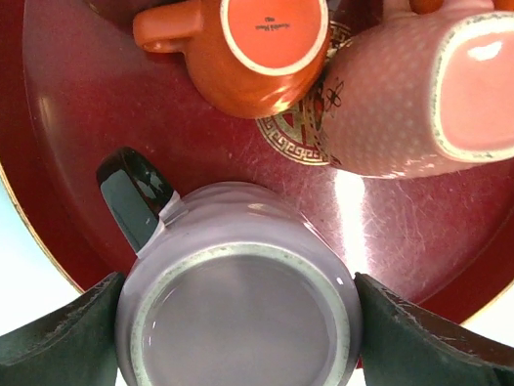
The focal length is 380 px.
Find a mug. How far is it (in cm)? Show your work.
Pixel: (239, 326)
Endpoints: (118, 303), (351, 277)
Size in the image = √((351 − 118)² + (303 − 277)²) = 234 px
Real size ≈ 7.2 cm
Distance from the camera = focal length × real size ÷ size in the image = 380 × 7.2 ÷ 234 = 11.7 cm
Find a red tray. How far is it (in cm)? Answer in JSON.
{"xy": [67, 88], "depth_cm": 17.7}
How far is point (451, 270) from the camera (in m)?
0.228
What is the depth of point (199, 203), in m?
0.134
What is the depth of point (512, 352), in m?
0.073
